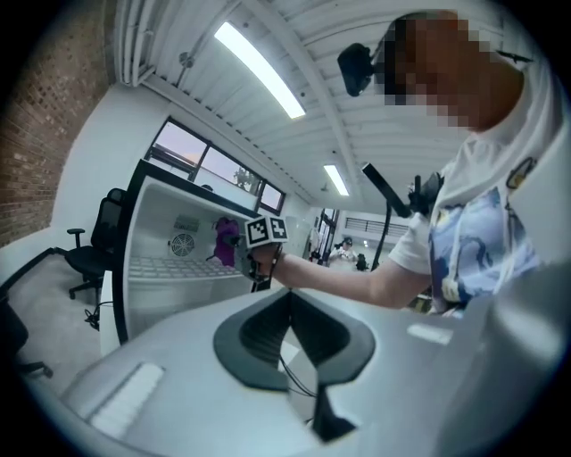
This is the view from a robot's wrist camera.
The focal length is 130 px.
<question>Find the distance between point column 293, row 212 and the camera.</question>
<answer>3.89 m</answer>
<question>Find the distance between point column 391, row 159 and the camera.</question>
<answer>1.65 m</answer>
<question>Find the distance between the fridge located at column 170, row 258 and the camera.</question>
<answer>0.32 m</answer>
<question>Find the distance between point column 219, row 122 and the camera.</question>
<answer>1.81 m</answer>
<question>Find the distance between point column 209, row 144 and the camera.</question>
<answer>2.08 m</answer>
<question>Find the distance between point column 316, row 99 and the camera.</question>
<answer>1.19 m</answer>
<question>Give an estimate of the distance between point column 316, row 99 and the fridge located at column 170, row 258.</question>
<answer>1.87 m</answer>
<question>what is distance of point column 203, row 151 to the camera</question>
<answer>2.04 m</answer>
